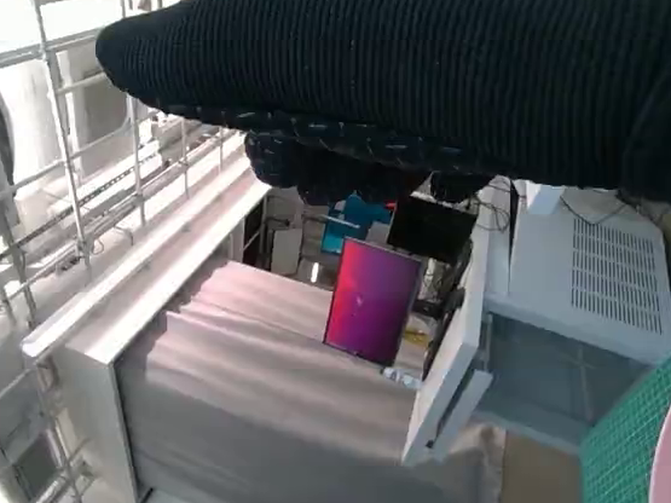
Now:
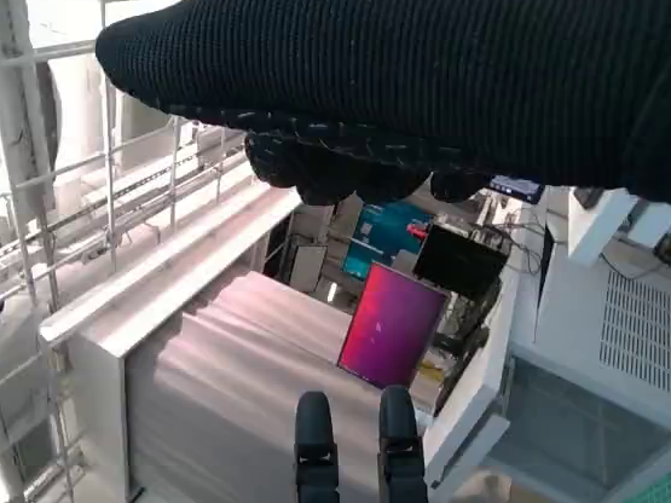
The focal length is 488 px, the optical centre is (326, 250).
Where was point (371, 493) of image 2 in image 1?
[373, 462]
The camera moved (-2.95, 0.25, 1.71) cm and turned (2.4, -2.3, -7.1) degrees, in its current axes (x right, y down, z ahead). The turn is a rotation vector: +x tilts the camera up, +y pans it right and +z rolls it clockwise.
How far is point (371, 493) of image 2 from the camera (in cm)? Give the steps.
Match in image 1: (373, 462)
Lens distortion: small
With the camera's turn undone = (373, 462) rotated by (-2.4, 2.3, 7.1) degrees = (365, 493)
Disparity in x = 365 - 371 = -6 px, too small to triangulate
Depth by eye ≈ 292.8 cm
